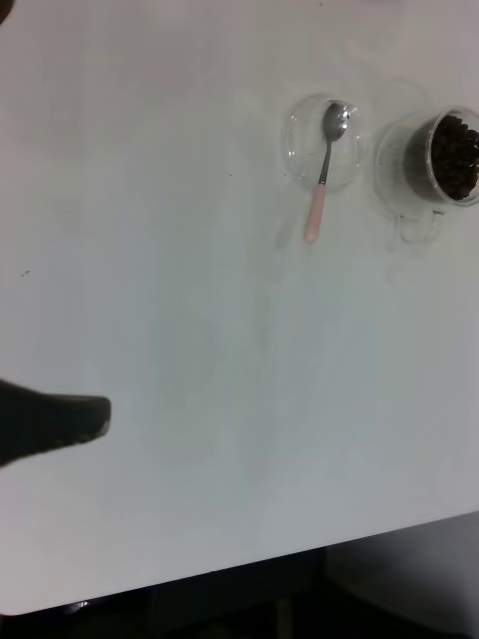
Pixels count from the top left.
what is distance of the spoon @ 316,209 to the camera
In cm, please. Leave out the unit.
56.0
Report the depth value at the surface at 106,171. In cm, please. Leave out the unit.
46.6
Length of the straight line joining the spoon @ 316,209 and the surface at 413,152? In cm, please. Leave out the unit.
9.9
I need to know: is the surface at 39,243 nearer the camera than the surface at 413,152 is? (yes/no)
Yes
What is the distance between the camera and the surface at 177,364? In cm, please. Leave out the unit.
50.1
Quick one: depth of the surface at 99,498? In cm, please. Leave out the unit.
47.5
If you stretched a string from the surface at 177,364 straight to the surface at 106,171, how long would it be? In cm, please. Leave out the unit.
16.3
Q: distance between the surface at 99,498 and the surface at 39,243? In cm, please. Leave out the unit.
20.1
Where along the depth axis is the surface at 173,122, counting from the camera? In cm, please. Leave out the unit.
49.0
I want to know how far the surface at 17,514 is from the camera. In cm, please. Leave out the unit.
44.5
